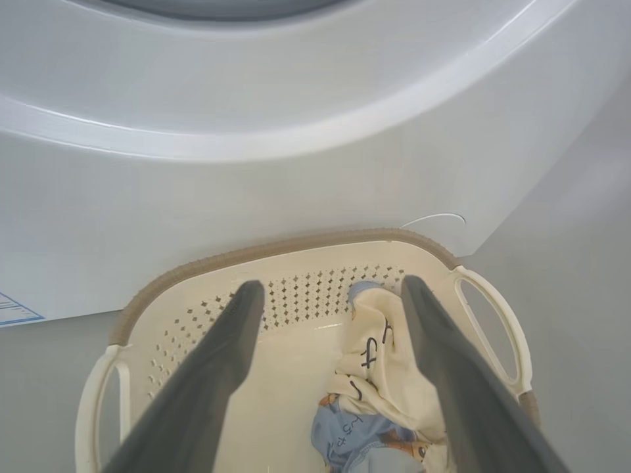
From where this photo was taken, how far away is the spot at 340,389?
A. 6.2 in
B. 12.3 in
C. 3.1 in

B

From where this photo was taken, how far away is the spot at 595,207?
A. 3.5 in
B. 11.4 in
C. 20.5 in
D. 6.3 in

C

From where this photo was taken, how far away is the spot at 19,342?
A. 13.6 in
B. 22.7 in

A

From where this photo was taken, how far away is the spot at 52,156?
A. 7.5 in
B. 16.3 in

A

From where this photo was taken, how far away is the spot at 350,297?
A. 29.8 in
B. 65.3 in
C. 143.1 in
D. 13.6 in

D

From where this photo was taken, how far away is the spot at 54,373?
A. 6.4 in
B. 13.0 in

B

